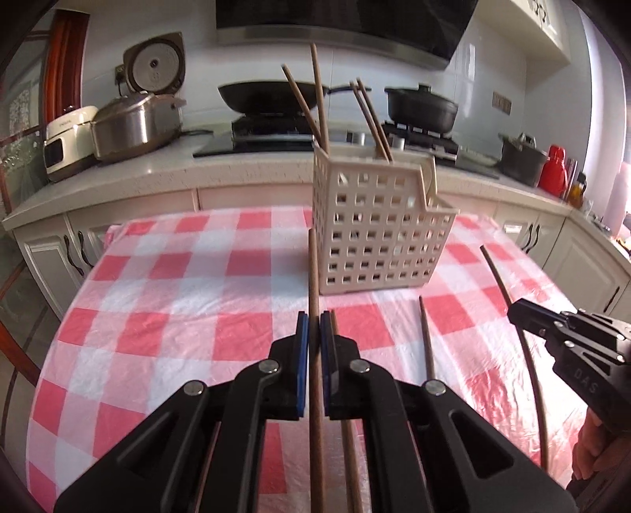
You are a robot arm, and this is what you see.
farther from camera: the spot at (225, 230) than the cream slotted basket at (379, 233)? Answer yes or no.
yes
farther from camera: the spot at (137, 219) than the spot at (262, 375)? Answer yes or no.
yes
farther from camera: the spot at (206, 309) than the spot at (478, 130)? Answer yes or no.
no
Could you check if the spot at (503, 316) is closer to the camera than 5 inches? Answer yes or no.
no
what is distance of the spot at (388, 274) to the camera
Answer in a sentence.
The spot at (388, 274) has a depth from the camera of 10.5 inches.
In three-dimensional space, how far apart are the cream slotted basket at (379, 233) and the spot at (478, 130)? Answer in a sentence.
The straight-line distance between the cream slotted basket at (379, 233) and the spot at (478, 130) is 50.4 inches.
